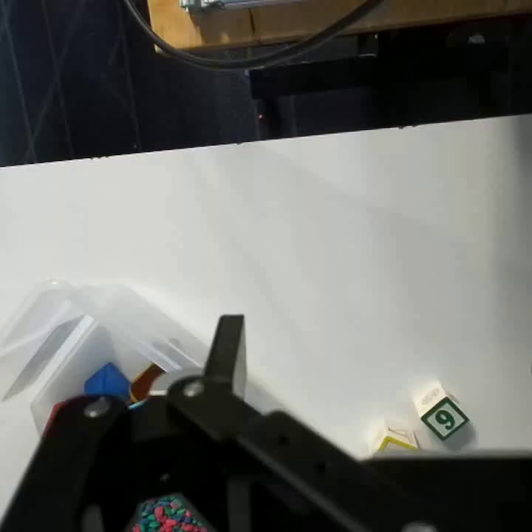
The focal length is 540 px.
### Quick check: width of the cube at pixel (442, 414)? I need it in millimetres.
33 mm.

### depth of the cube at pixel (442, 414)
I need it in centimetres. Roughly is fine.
45 cm.

